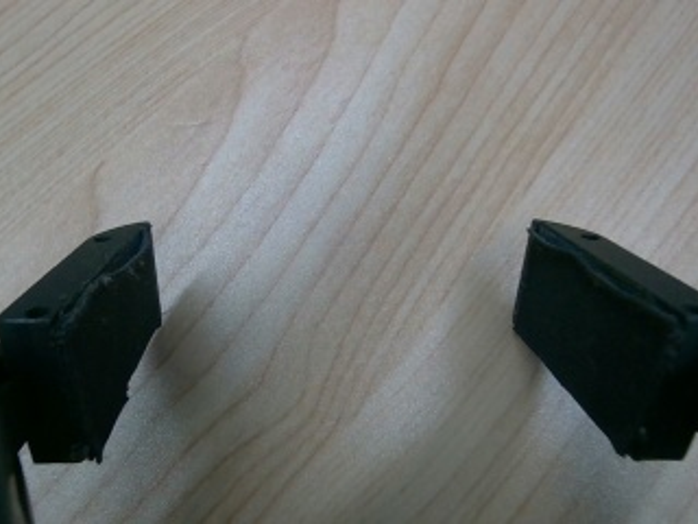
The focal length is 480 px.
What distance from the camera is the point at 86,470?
0.090m

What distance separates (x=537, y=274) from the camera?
0.086 meters

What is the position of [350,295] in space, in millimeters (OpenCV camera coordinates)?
(0, 8, 106)

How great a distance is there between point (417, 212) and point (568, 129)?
4.6cm

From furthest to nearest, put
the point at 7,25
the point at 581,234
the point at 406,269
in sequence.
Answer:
the point at 7,25 > the point at 406,269 > the point at 581,234

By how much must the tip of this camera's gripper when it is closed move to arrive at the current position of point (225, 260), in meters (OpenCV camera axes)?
(-0.028, -0.002, -0.005)

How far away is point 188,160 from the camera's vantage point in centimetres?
11.6

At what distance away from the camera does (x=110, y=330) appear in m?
0.070

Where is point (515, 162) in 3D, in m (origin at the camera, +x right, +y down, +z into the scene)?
(0.040, -0.024, 0.120)

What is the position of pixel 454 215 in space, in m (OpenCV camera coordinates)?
(0.024, -0.011, 0.114)

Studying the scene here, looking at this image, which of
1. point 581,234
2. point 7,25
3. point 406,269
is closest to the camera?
point 581,234

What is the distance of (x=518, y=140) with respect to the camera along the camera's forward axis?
12.2cm

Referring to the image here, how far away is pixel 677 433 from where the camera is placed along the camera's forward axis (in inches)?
2.52

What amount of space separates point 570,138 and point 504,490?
0.276 ft

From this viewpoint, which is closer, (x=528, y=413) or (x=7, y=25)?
(x=528, y=413)

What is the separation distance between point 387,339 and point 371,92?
0.065m

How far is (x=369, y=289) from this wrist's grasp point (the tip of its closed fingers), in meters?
0.009

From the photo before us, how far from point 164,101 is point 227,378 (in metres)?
0.075

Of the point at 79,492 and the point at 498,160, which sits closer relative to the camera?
the point at 79,492

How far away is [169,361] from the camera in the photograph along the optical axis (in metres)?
0.098

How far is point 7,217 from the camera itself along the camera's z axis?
0.107 metres

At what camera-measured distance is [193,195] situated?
112 mm

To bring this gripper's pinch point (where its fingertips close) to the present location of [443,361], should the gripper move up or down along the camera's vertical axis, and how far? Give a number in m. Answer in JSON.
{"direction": "down", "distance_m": 0.019}

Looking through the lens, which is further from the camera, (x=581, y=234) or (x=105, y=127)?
(x=105, y=127)

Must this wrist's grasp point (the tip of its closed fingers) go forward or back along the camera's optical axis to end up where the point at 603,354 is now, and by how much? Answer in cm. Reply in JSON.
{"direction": "back", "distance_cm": 4.1}

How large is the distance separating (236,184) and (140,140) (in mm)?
29

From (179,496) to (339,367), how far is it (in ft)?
0.132
